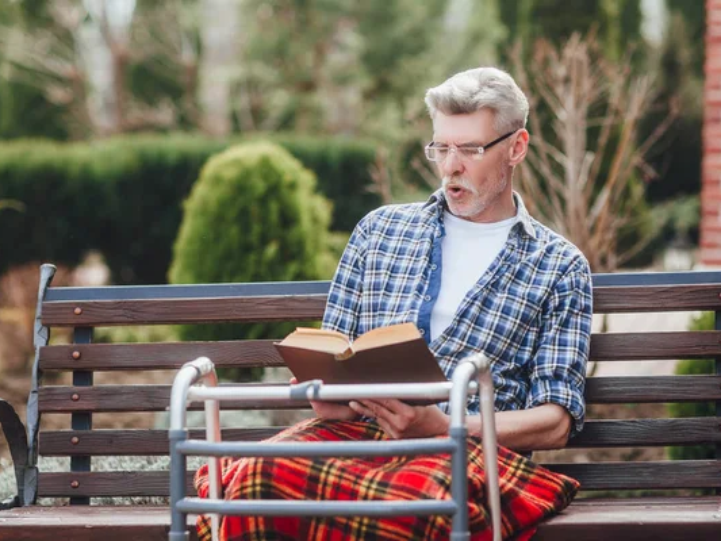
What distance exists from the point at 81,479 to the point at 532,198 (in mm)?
4833

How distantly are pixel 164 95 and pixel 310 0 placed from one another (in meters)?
3.06

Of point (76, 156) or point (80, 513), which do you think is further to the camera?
point (76, 156)

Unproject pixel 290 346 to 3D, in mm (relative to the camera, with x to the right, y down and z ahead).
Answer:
(-149, 162, 4805)

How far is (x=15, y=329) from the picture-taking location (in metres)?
17.0

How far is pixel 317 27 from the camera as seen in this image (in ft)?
121

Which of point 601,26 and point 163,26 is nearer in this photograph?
point 601,26

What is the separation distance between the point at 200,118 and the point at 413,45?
11.8 feet

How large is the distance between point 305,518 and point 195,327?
276 inches

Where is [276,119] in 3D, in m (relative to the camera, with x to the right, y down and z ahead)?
(-1.39, -2.49, 37.47)

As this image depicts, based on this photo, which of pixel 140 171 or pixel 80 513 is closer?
pixel 80 513

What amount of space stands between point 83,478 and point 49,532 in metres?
0.96

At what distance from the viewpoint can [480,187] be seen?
6.08 meters

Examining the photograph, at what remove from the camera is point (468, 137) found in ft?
19.6

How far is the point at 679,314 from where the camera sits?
1276 centimetres

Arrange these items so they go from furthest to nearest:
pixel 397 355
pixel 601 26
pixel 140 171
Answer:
pixel 140 171
pixel 601 26
pixel 397 355

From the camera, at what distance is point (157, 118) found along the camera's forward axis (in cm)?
3467

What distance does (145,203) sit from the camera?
877 inches

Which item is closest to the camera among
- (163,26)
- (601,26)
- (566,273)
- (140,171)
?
(566,273)

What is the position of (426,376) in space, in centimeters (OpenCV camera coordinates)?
(14, 23, 486)

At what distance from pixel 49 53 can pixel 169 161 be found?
43.4ft

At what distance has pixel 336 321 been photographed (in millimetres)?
6227

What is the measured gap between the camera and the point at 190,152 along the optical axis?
2236 cm
